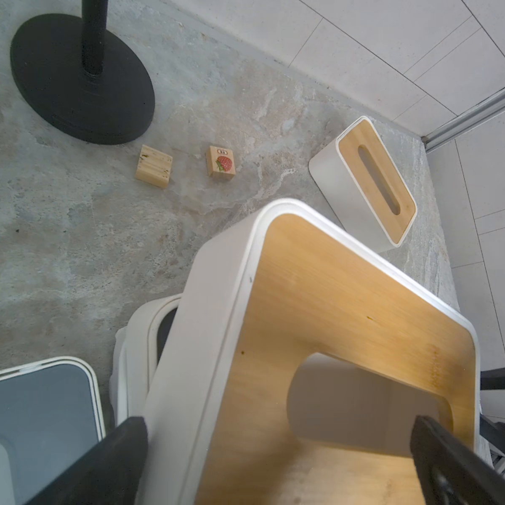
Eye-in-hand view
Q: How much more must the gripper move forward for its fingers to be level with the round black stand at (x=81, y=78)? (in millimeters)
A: 238
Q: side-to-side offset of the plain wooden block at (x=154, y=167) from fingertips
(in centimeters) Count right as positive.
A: -12.5
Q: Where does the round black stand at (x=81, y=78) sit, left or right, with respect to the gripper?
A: left
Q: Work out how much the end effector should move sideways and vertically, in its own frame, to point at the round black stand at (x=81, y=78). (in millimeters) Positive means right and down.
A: -181, -115
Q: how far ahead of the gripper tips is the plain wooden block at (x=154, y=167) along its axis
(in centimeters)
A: 22.6
